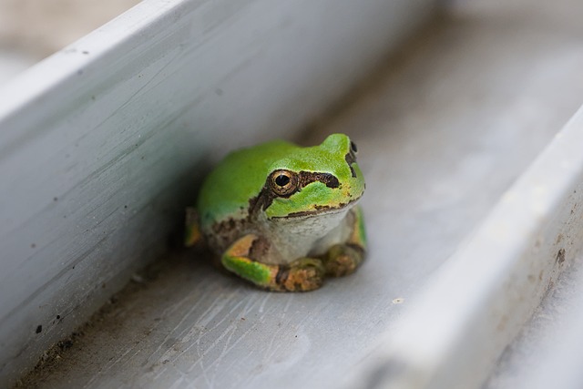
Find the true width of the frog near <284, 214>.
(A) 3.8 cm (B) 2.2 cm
B
